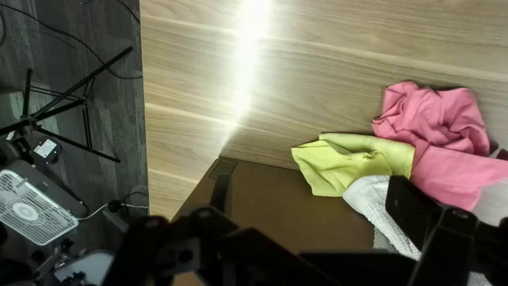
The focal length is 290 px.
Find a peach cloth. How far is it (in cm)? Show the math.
Position in the image: (431, 119)
Edge pixels: (399, 83), (480, 186)
Size in pixels = sqrt((480 - 399)^2 + (186 - 83)^2) = 131 px
Physical size ≈ 20.0 cm
Depth = focal length * physical size / size in pixels = 290 * 20.0 / 131 = 44.3 cm
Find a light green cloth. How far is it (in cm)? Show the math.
Position in the image: (344, 157)
Edge pixels: (298, 164), (411, 164)
Size in pixels = 411 - 298 = 113 px
Physical size ≈ 19.1 cm
Depth = focal length * physical size / size in pixels = 290 * 19.1 / 113 = 49.0 cm
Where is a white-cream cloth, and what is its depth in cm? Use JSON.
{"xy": [364, 196], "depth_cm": 43.7}
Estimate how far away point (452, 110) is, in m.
0.466
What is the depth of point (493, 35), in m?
0.425
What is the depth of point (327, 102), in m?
0.520
